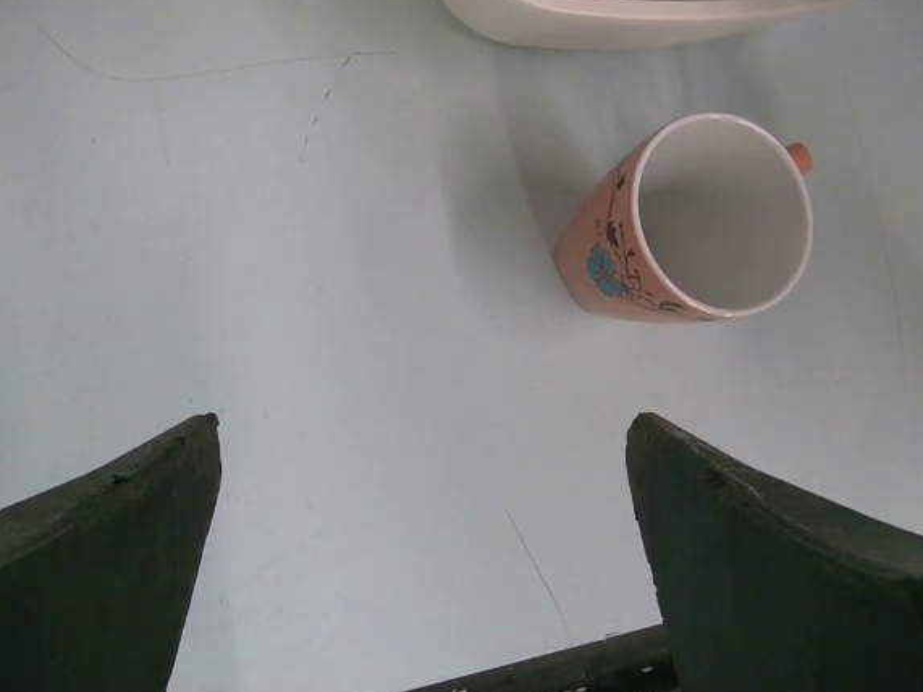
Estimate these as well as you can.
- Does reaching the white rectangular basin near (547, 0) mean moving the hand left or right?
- Right
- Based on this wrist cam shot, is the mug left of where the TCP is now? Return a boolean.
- False
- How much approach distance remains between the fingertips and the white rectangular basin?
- About 208mm
